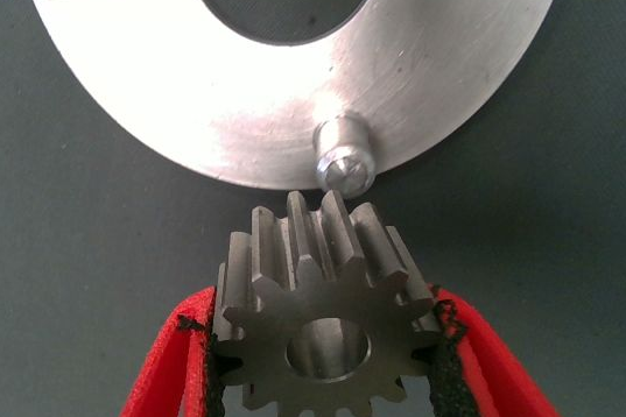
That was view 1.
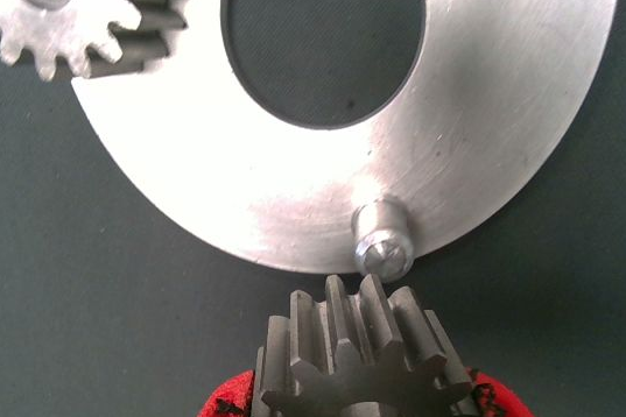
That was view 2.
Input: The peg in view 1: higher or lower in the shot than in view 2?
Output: higher
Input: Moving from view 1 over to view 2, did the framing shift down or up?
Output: up
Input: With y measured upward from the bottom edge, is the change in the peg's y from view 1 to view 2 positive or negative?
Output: negative
